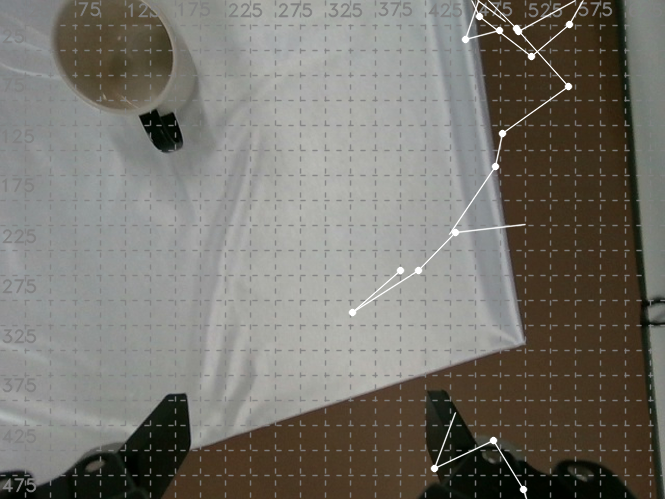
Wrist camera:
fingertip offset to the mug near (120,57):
left by 19.3 centimetres / up by 21.9 centimetres / forward by 24.7 centimetres
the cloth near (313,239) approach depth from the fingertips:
29.6 centimetres
